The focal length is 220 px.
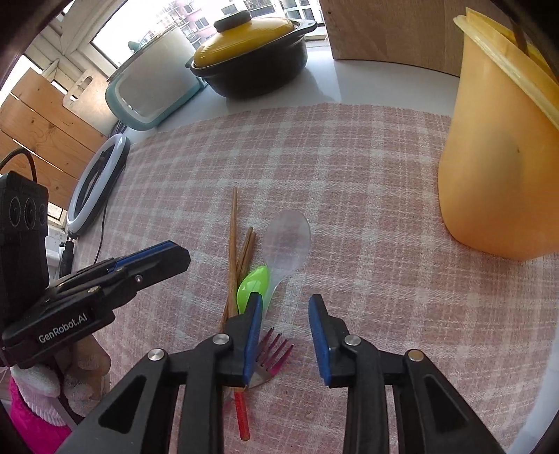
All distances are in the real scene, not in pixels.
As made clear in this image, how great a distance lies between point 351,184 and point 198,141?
20.6cm

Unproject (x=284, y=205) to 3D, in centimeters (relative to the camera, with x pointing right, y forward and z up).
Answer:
(0.3, 17.8, 3.1)

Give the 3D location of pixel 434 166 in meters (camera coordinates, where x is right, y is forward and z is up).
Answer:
(0.135, 0.145, 0.067)

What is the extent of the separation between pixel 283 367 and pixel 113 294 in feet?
0.408

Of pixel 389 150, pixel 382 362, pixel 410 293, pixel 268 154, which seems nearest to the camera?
pixel 382 362

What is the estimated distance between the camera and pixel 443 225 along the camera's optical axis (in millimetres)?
132

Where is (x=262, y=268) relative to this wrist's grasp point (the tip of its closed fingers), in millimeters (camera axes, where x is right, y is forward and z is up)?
(-15, 37, 17)

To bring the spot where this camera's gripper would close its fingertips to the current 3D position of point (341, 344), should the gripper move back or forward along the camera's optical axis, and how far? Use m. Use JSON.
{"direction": "back", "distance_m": 0.053}

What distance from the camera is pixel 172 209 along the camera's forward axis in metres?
0.223

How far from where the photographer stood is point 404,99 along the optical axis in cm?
17.5

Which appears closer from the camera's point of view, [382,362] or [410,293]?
[382,362]

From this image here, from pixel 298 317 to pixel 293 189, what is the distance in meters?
0.105

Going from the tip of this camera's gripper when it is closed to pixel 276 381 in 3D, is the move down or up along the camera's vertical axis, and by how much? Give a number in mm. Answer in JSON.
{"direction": "down", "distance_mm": 69}

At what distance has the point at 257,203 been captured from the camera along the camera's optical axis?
0.615 ft

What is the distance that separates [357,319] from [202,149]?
0.814ft

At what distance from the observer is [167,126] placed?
0.301 meters

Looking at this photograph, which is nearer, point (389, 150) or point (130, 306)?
point (389, 150)

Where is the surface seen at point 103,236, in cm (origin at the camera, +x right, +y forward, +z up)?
(-30.1, 27.3, 1.0)

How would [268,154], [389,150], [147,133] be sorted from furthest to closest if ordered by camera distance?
[147,133] > [268,154] > [389,150]

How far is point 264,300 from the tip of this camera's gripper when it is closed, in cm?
2.9

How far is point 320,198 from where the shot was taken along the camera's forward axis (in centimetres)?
17.0

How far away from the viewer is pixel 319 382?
0.427 feet

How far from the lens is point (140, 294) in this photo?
0.206 metres

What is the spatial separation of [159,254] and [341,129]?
0.628 ft

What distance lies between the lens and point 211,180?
0.704 ft

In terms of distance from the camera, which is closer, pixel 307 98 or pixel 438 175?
pixel 438 175
